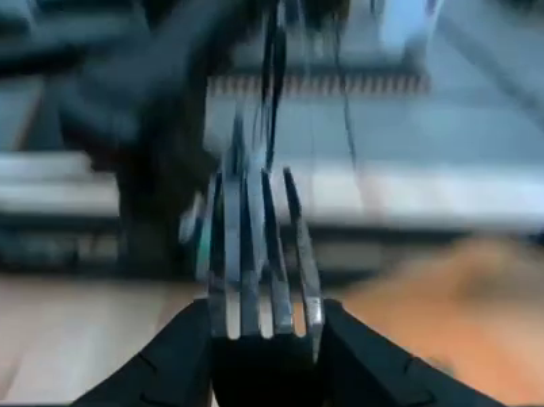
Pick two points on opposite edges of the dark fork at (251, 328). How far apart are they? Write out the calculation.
Actual size: about 2.3 cm
Edge pixels: (213, 330), (321, 325)
Size in the image = sqrt((321 - 213)^2 + (330 - 325)^2) = 108 px
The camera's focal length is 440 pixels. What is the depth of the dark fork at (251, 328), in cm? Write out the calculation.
Depth = focal length * actual size / size in the image = 440 * 2.3 / 108 = 9.4 cm
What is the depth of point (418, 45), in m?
2.950
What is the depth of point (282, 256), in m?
0.103
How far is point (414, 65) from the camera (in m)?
2.776
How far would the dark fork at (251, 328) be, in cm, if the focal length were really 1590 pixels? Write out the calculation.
Depth = focal length * actual size / size in the image = 1590 * 2.3 / 108 = 33.9 cm
